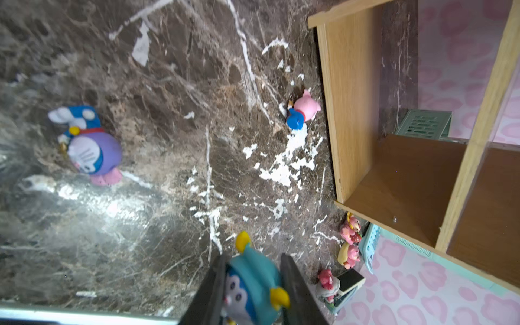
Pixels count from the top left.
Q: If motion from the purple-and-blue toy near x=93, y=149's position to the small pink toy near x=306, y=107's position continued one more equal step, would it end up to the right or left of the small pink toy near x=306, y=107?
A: right
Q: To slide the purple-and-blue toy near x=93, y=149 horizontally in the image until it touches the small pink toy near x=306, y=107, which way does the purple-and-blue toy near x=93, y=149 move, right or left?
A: right
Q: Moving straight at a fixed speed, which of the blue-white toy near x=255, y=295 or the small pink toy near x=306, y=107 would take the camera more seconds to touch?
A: the small pink toy
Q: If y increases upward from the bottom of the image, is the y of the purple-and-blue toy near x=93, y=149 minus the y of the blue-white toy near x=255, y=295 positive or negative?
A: positive
